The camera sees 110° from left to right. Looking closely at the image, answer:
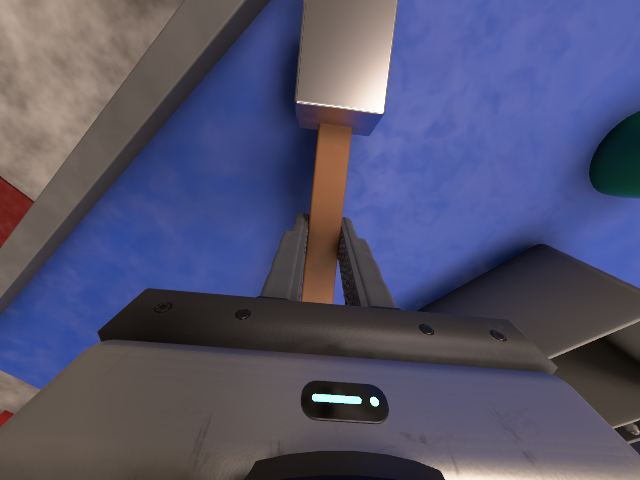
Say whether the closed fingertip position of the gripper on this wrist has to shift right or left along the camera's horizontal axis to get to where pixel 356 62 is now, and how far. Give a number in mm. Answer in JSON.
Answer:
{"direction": "right", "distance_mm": 21}

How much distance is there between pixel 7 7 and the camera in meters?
0.857

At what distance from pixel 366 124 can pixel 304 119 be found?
0.046 m

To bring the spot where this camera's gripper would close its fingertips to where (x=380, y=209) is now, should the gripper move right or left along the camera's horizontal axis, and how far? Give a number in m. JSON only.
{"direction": "right", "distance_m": 0.070}

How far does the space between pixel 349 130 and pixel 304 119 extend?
0.114ft

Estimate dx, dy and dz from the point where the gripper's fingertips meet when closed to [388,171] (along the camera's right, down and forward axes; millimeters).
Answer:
(74, -65, 44)

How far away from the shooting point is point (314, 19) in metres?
0.142

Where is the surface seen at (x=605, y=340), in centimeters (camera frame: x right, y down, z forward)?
(37.1, 13.1, 29.5)

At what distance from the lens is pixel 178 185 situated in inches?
10.16

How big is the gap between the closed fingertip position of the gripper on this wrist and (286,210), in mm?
79

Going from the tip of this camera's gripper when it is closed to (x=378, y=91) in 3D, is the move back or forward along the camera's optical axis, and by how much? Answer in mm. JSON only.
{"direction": "back", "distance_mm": 61}

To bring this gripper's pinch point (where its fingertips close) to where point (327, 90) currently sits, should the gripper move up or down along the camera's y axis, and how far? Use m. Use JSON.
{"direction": "up", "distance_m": 0.084}

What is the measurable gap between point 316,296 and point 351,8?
0.196 m

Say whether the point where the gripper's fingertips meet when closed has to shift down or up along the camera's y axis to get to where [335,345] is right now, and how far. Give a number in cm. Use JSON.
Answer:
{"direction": "down", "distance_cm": 4.1}

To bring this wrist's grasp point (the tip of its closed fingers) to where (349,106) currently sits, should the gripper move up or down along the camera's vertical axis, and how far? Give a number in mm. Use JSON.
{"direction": "up", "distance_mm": 75}

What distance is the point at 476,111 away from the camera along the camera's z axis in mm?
228

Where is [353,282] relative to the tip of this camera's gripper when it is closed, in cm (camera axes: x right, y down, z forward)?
(1.5, 3.3, -9.2)

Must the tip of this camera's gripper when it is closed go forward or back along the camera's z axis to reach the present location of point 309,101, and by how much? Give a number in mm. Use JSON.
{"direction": "back", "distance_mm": 62}

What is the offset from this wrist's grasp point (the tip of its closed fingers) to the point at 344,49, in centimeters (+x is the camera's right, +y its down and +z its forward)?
(1.3, -11.0, -6.4)

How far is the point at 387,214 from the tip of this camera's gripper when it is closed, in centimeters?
10.3
